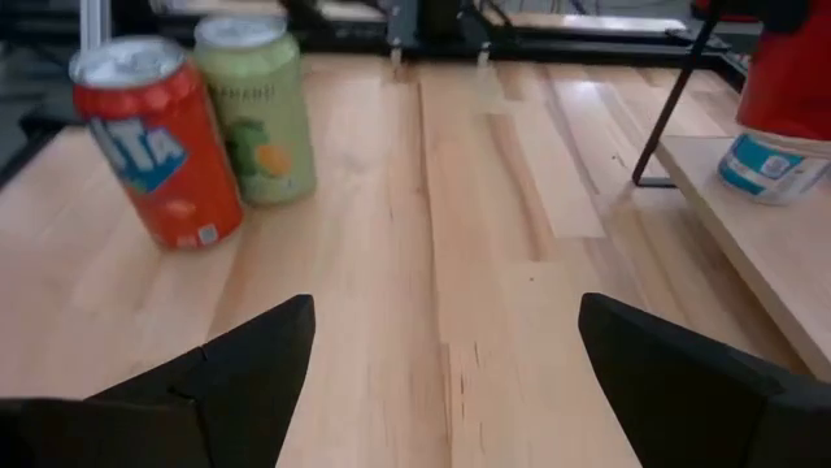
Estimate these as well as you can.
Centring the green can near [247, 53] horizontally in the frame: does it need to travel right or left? Right
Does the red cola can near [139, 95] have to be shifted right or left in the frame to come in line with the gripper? Right
